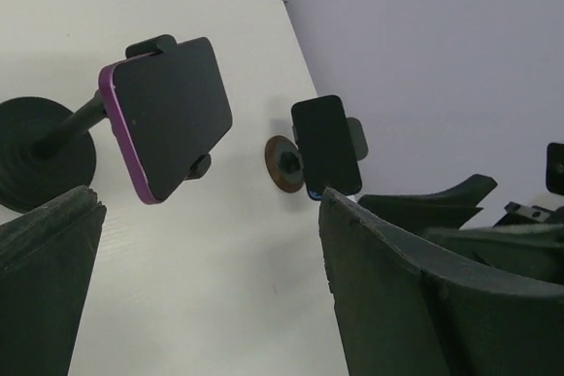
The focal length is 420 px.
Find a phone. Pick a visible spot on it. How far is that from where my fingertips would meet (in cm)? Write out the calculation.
Where the fingertips would meet: pixel (207, 194), depth ~ 14.9 cm
Phone: pixel (319, 118), depth ~ 60.8 cm
Ahead = object depth - fingertip depth = 60.8 - 14.9 = 45.9 cm
Right of the fingertips ~ 14.7 cm
Down from the fingertips ~ -5.9 cm
Distance = sqrt(ahead**2 + right**2 + down**2) = sqrt(45.9**2 + 14.7**2 + (-5.9)**2) = 48.6 cm
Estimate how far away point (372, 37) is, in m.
0.791
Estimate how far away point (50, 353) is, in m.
0.107
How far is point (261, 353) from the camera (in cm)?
50.9
